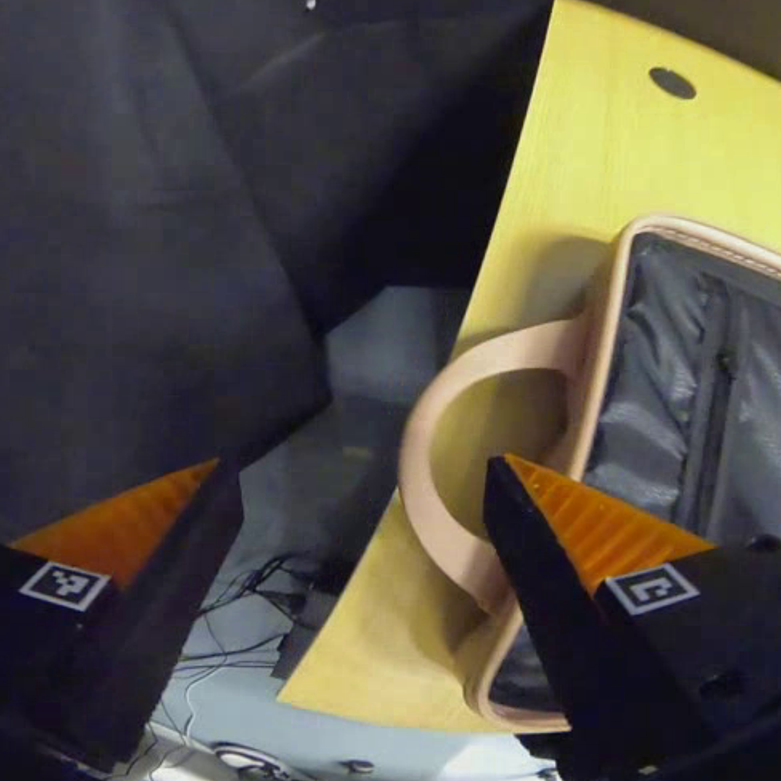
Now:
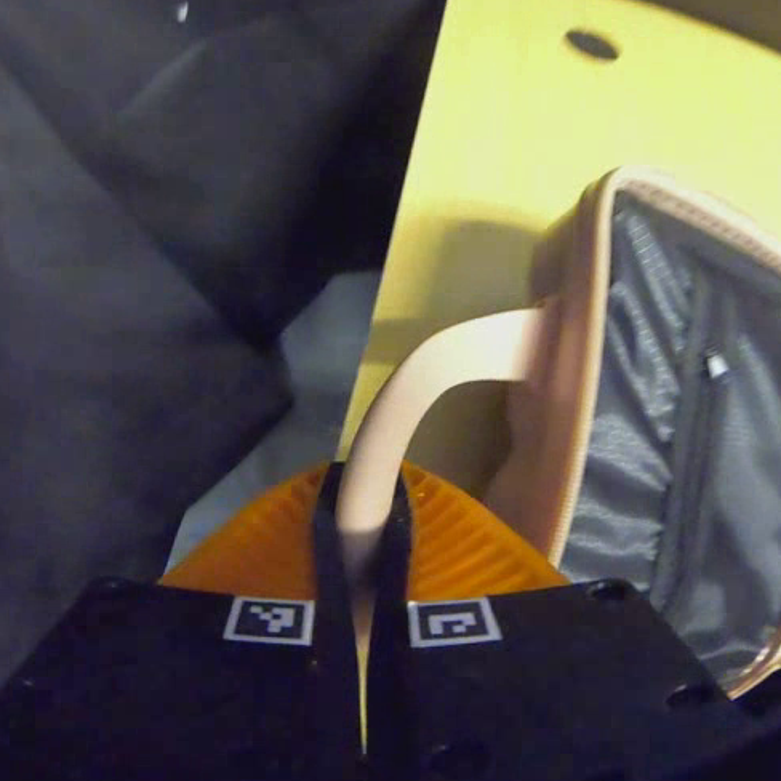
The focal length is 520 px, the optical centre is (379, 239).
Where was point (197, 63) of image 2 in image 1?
[316, 51]
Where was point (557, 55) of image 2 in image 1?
[642, 89]
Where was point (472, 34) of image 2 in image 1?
[568, 63]
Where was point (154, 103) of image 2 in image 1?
[271, 81]
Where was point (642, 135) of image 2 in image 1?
[710, 171]
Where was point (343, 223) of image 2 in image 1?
[400, 236]
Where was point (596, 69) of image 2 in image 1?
[675, 106]
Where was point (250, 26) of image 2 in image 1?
[366, 27]
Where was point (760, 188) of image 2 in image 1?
out of view
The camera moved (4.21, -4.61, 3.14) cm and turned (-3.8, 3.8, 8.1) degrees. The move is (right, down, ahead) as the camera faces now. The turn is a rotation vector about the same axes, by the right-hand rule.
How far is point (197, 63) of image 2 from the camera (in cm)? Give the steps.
Same point in image 1: (316, 51)
Lens distortion: too large to triangulate
Depth by eye: about 45.1 cm
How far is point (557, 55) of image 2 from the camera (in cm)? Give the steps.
Same point in image 1: (642, 89)
Lens distortion: too large to triangulate
Depth by eye: about 41.0 cm
